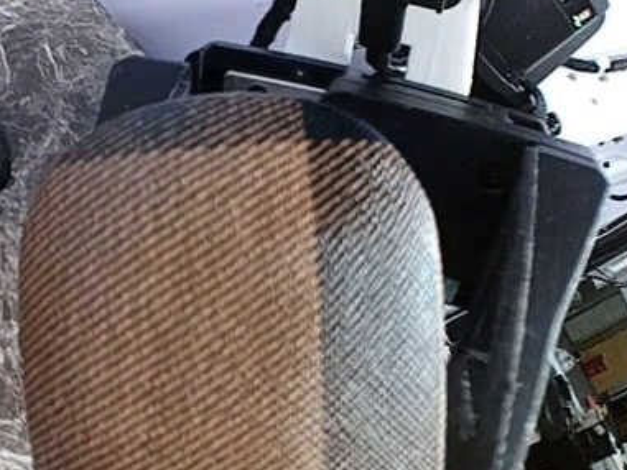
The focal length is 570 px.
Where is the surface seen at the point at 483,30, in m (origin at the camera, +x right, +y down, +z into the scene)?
(0.062, -0.072, 0.187)

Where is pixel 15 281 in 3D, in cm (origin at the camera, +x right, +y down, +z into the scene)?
(-16.3, 2.5, 28.1)

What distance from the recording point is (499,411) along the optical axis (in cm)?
8.9

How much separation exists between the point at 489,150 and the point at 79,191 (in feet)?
0.313

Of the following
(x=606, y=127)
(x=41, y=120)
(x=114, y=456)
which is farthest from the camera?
(x=41, y=120)

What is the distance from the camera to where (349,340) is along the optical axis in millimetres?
68

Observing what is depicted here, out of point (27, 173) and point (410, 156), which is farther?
point (27, 173)

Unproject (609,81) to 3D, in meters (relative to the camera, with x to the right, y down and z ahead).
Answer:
(0.174, -0.089, 0.292)

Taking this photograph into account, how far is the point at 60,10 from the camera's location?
0.454 meters

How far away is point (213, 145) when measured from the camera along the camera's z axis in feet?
0.220

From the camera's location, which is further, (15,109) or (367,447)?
(15,109)

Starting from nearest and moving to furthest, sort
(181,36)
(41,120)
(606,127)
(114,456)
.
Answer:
(114,456) → (606,127) → (41,120) → (181,36)

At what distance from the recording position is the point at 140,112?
0.070m

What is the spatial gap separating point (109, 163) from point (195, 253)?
1.6cm

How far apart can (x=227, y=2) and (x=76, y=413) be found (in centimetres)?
60.4

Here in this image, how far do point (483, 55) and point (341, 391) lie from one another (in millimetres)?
160

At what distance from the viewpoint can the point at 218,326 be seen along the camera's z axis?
64mm

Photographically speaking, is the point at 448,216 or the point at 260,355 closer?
the point at 260,355

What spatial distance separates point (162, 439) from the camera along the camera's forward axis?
0.063 meters

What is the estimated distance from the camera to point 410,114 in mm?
128

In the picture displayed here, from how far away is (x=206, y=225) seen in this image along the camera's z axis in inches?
2.57

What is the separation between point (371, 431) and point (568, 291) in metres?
0.056

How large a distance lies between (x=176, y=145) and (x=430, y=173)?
0.081 m
